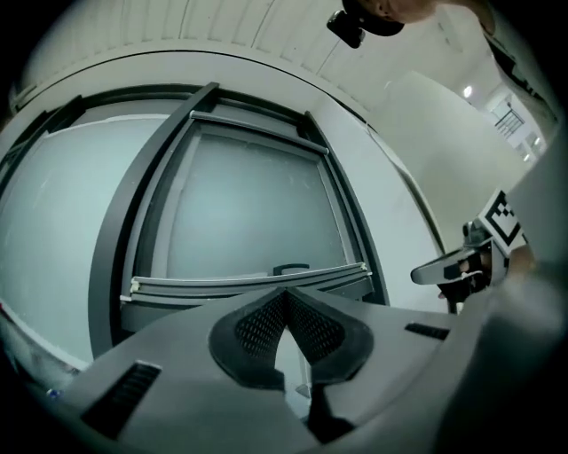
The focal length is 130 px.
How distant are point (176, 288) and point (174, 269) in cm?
9.4

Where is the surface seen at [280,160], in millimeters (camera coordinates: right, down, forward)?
(-24, -360, 708)

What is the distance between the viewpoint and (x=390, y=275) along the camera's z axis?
0.467 m

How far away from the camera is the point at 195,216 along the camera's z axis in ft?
1.306

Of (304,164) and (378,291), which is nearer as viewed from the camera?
(378,291)

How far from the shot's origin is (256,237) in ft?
1.507

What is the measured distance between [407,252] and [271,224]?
557 mm

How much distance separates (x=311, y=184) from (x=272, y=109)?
94.6 cm

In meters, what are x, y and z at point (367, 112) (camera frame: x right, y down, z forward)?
(1.123, -1.521, 1.303)

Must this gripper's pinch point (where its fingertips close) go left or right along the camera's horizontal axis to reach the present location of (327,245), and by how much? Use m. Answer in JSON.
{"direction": "right", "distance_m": 0.189}

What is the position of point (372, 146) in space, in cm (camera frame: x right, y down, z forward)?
(45.6, -40.6, 56.3)

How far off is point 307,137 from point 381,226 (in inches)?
37.99

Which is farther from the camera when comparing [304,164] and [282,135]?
[304,164]

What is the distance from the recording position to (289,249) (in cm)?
49.3

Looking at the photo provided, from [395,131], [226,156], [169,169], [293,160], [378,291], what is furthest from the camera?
[395,131]

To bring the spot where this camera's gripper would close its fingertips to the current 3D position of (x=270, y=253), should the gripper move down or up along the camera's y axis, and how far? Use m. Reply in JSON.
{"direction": "down", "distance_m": 0.045}

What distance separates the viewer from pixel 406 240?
1.381 feet

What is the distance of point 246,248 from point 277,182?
0.357 meters

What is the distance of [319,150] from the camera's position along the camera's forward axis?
778mm

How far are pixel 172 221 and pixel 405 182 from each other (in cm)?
87.9

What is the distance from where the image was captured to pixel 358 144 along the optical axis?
25.37 inches

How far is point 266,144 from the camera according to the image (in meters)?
0.697

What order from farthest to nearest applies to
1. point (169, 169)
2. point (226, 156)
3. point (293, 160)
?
point (293, 160), point (226, 156), point (169, 169)

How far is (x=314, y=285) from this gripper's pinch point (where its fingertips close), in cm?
31.8

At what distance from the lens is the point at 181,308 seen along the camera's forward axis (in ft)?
0.736

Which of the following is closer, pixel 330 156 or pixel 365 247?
pixel 365 247

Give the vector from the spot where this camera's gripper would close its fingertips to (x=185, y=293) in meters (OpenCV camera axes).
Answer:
(-0.234, 0.103, 0.135)
